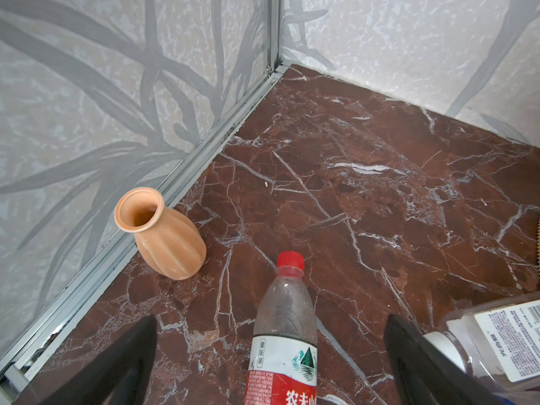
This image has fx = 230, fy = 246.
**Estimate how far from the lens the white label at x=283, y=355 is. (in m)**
roughly 0.193 m

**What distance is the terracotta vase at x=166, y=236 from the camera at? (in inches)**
roughly 8.1 in

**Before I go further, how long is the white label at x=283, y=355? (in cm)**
roughly 5.8 cm

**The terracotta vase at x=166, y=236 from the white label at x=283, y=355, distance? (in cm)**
roughly 13.8 cm

